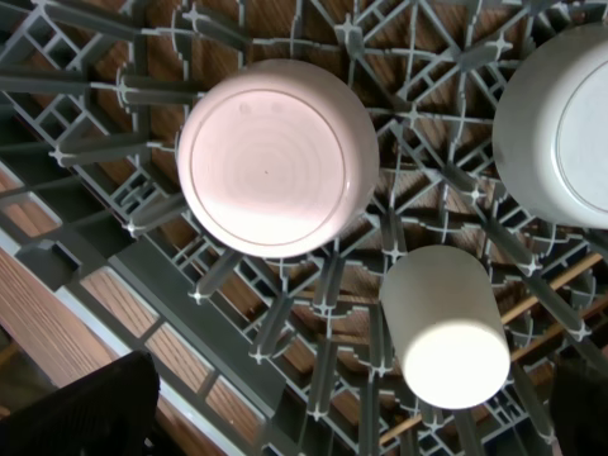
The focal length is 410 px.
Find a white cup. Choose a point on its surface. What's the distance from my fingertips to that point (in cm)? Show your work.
Where the fingertips would meet: pixel (352, 374), depth ≈ 9.5 cm
White cup: pixel (443, 317), depth ≈ 21.0 cm
Forward = object depth - fingertip depth = 21.0 - 9.5 = 11.5 cm
Right of the fingertips ≈ 4.6 cm
Down from the fingertips ≈ 1.1 cm
Distance = sqrt(forward^2 + right^2 + down^2) = sqrt(11.5^2 + 4.6^2 + 1.1^2) = 12.4 cm
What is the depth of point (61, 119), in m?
0.286
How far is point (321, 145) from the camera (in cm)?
20.4
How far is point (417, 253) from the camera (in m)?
0.276
